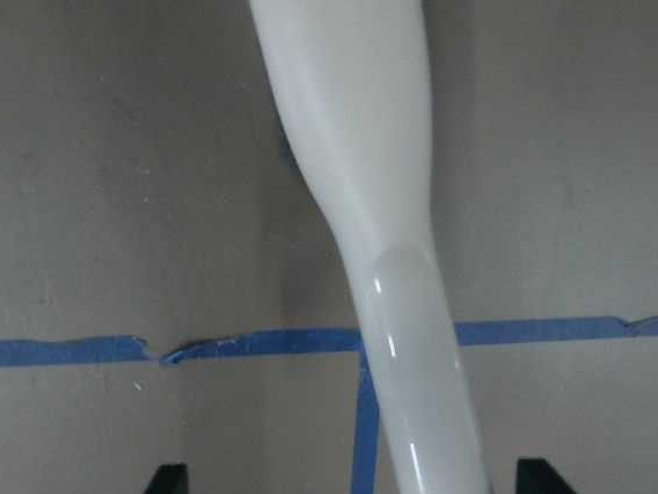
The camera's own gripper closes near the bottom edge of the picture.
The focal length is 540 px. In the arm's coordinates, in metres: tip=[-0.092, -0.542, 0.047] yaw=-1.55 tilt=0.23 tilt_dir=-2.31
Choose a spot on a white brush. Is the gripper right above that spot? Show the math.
White brush: pixel (346, 60)
Going straight down, the gripper lands at: (319, 399)
Gap right in the image ≈ -0.004 m
Gap up in the image ≈ 0.114 m
Image right, in the arm's axes = (cos(yaw), sin(yaw)) = (cos(-1.55), sin(-1.55)) = (0.021, -1.000)
Image up, in the arm's axes = (-sin(yaw), cos(yaw)) = (1.000, 0.021)
Move = gap right * image right + gap up * image up = -0.004 * (0.021, -1.000) + 0.114 * (1.000, 0.021) = (0.114, 0.006) m
Goal = tip + move = (-0.092, -0.542) + (0.114, 0.006) = (0.022, -0.536) m
Length of the move = sqrt(0.114^2 + 0.006^2) = 0.114 m
Lined up (within 0.02 m)? 0.114 >= 0.02, so no
